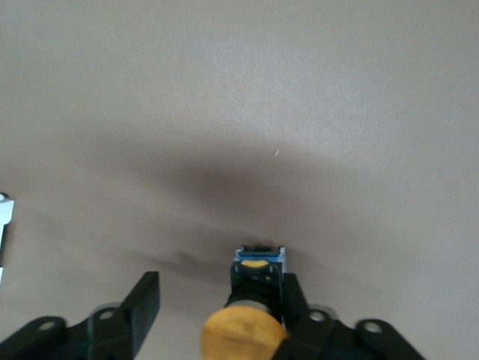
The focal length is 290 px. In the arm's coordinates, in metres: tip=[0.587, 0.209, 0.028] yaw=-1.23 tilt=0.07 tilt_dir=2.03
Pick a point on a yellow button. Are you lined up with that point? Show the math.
Yellow button: at (252, 310)
Where the gripper would land: (222, 286)
Offset right in the image ~ 0.018 m
Offset up in the image ~ 0.004 m
Image right, in the arm's axes = (cos(yaw), sin(yaw)) = (cos(-1.23), sin(-1.23)) = (0.334, -0.942)
Image up, in the arm's axes = (-sin(yaw), cos(yaw)) = (0.942, 0.334)
Move = offset right * image right + offset up * image up = 0.018 * (0.334, -0.942) + 0.004 * (0.942, 0.334) = (0.010, -0.016) m
New position = tip + move = (0.587, 0.209) + (0.010, -0.016) = (0.597, 0.193) m
Length of the move = sqrt(0.010**2 + (-0.016)**2) = 0.019 m
Lined up (within 0.02 m)? 0.019 < 0.02, so yes
